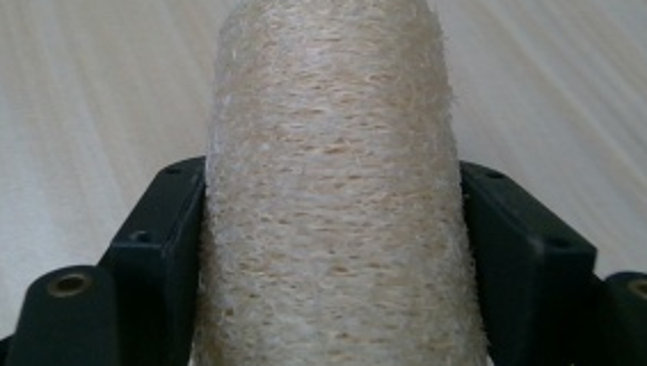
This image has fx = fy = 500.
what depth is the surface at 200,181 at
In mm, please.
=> 86 millimetres
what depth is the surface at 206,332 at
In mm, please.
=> 73 millimetres
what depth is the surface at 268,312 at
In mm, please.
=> 68 millimetres
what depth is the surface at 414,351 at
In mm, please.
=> 66 millimetres
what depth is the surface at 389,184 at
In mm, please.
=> 72 millimetres
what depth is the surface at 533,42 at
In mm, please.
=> 178 millimetres
